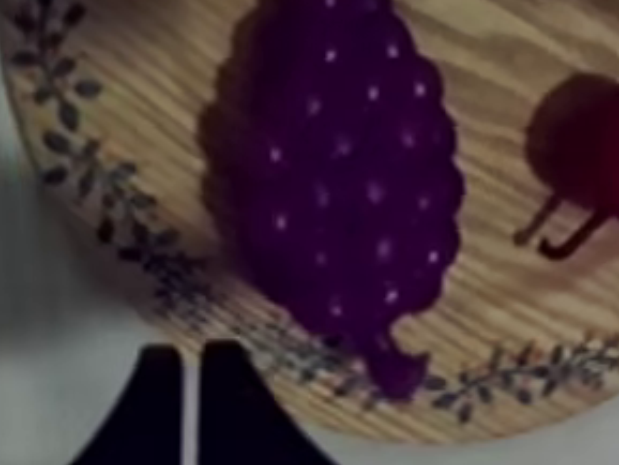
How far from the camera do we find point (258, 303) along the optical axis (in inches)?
10.89

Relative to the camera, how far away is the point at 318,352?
28.3 centimetres

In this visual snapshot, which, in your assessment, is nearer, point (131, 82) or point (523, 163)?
point (131, 82)

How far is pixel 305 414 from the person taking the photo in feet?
0.930

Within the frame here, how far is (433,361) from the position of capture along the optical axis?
29.4cm

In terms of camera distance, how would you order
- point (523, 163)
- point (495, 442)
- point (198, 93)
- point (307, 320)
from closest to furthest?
point (307, 320) → point (198, 93) → point (523, 163) → point (495, 442)

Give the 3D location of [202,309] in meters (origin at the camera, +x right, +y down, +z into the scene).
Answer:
(-0.035, 0.025, 0.272)

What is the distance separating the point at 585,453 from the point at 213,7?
233 mm

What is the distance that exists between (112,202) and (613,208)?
0.166m

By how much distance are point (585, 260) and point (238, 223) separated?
0.141 meters

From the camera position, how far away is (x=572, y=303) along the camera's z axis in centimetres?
30.4

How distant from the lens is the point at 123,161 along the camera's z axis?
25.8cm

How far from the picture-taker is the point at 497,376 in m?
0.300

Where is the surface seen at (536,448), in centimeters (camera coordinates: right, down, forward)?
(9.5, 8.8, 32.3)

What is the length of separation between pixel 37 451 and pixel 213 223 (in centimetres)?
10.7

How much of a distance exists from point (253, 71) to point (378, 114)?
0.055m

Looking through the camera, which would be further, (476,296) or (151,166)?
(476,296)

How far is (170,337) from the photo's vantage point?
0.269m

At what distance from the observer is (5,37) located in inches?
9.51

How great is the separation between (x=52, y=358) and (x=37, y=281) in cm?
2.8

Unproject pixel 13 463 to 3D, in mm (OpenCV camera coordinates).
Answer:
(-106, 86, 282)

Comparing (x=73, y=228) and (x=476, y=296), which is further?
(x=476, y=296)

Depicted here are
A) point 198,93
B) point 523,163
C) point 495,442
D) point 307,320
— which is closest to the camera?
point 307,320
